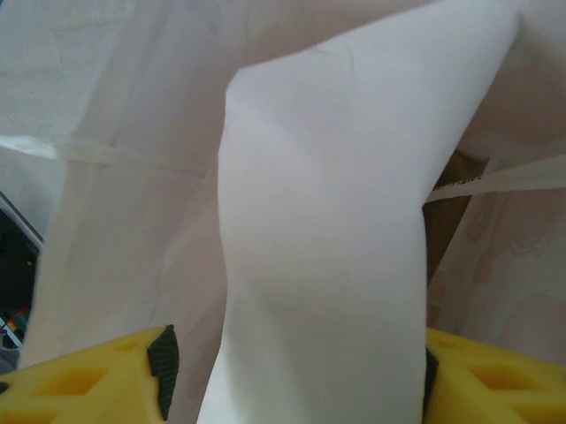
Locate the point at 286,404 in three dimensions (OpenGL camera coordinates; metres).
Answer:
(0.002, -0.045, -0.082)

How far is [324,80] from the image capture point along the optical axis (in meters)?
0.07

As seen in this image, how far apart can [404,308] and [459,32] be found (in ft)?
0.19

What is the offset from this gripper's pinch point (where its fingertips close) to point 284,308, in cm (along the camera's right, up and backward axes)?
(0.0, 1.3, 1.2)

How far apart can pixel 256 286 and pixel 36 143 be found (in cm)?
45.3

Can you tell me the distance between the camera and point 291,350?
0.262 ft

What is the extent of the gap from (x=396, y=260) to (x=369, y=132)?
26mm

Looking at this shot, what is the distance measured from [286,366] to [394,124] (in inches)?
2.34

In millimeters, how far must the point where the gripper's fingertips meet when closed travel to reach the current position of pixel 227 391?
22

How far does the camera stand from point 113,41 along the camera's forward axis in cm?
38.5

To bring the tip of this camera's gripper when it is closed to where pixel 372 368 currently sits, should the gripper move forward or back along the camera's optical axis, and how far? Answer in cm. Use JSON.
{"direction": "back", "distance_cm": 2.1}

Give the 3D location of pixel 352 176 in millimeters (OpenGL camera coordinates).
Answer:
(15, 8, -71)

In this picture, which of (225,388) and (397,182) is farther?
(225,388)

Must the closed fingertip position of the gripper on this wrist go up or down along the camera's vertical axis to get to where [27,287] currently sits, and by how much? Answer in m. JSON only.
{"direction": "down", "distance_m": 0.051}

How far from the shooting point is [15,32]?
42.4cm

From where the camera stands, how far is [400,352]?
2.79 inches

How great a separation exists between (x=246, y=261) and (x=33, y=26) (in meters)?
0.50

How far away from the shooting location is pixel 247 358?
0.293ft

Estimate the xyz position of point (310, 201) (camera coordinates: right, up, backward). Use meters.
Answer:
(0.007, 0.002, -0.075)

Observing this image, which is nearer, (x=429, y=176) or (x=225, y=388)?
(x=429, y=176)

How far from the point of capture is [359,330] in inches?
2.86

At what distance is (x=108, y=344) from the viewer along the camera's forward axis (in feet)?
0.26

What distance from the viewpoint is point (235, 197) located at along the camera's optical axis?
3.34 inches

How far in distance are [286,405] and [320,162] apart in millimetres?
58
